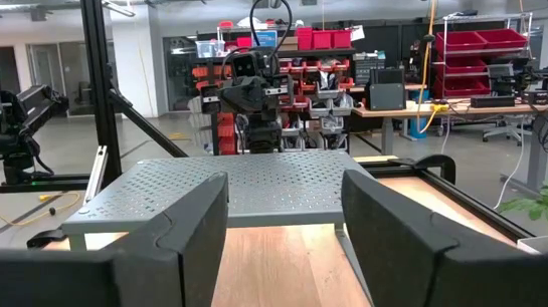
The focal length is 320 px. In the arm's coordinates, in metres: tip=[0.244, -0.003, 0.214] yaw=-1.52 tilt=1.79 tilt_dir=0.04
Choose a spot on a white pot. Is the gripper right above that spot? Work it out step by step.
White pot: at (538, 245)
Going straight down, the gripper lands: below the image
Error right in the image ≈ 0.281 m
Error up in the image ≈ 0.206 m
Image right, in the arm's axes = (cos(yaw), sin(yaw)) = (cos(-1.52), sin(-1.52)) = (0.051, -0.999)
Image up, in the arm's axes = (-sin(yaw), cos(yaw)) = (0.999, 0.051)
Move = error right × image right + error up × image up = 0.281 × (0.051, -0.999) + 0.206 × (0.999, 0.051) = (0.220, -0.270) m
Target = tip + move = (0.244, -0.003) + (0.220, -0.270) = (0.464, -0.273) m
Distance to move = √(0.220² + (-0.270)²) = 0.348 m
Lined up (within 0.02 m)? 0.348 ≥ 0.02, so no
